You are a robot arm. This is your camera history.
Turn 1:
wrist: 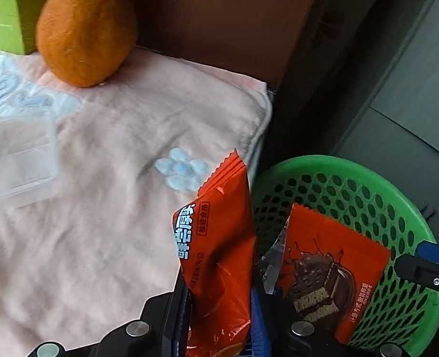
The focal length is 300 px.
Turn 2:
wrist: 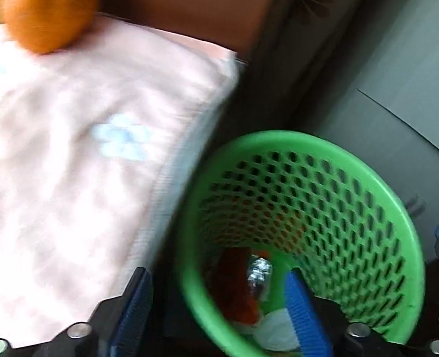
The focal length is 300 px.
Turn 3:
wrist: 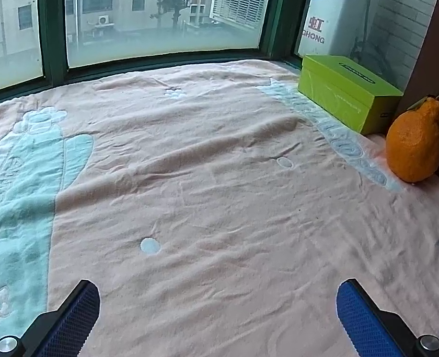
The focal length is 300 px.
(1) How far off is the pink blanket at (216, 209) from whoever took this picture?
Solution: 33.3 centimetres
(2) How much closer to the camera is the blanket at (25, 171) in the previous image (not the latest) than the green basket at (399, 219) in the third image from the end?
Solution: 17.3 centimetres
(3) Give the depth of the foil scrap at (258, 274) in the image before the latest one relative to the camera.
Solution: 41.3 centimetres
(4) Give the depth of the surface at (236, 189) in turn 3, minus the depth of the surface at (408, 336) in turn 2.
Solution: 15.1 centimetres
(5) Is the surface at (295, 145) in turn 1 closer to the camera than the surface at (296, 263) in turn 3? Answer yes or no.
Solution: no
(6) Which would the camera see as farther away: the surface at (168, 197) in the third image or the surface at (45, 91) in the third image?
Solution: the surface at (45, 91) in the third image
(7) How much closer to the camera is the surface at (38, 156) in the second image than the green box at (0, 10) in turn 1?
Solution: 7.1 centimetres
